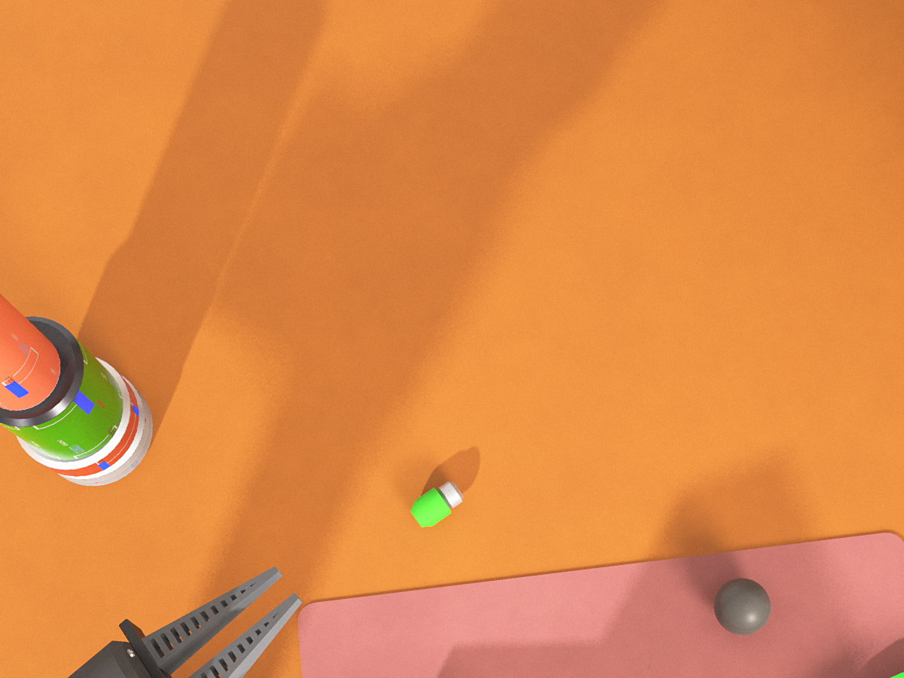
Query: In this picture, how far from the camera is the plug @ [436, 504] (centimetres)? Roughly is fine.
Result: 110 centimetres
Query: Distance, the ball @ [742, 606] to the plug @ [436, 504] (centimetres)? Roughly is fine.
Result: 23 centimetres
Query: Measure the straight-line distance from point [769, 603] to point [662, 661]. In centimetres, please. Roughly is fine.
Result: 9 centimetres
